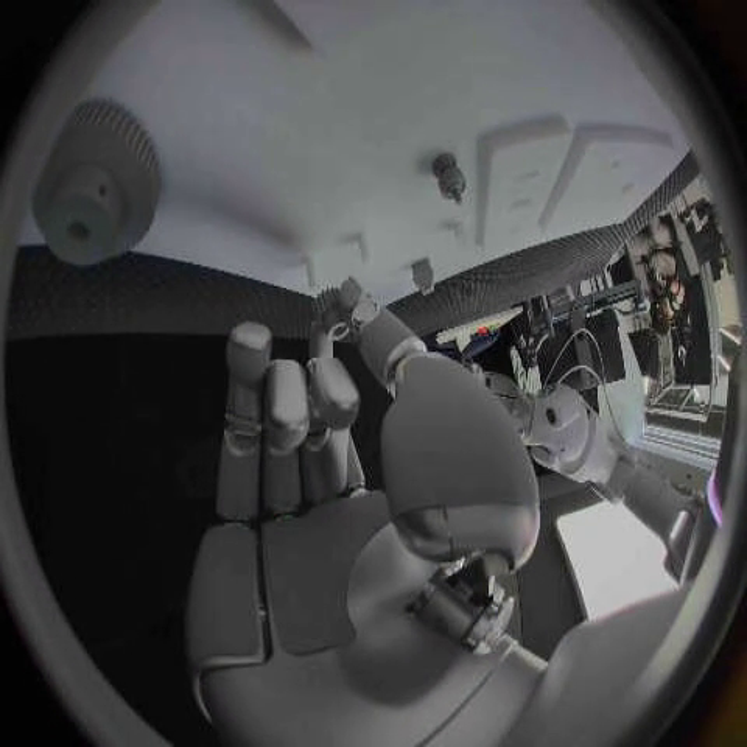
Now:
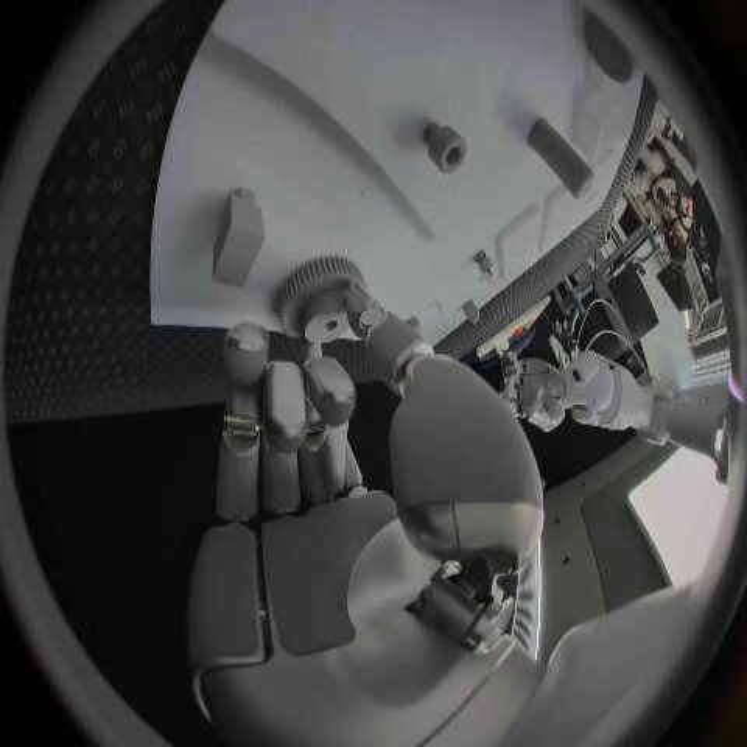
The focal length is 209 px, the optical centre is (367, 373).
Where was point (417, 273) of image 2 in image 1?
[295, 148]
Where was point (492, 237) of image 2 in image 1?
[471, 136]
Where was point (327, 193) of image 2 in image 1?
out of view
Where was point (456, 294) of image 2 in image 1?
[398, 236]
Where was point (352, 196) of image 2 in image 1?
out of view
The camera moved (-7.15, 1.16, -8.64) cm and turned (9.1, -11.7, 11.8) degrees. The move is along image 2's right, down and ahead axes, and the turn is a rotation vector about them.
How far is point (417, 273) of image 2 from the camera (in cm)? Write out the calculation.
Match in image 1: (295, 148)
Lens distortion: too large to triangulate
Depth by eye ≈ 16.7 cm
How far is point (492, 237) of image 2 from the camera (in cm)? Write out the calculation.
Match in image 1: (471, 136)
Lens distortion: too large to triangulate
Depth by eye ≈ 16.0 cm
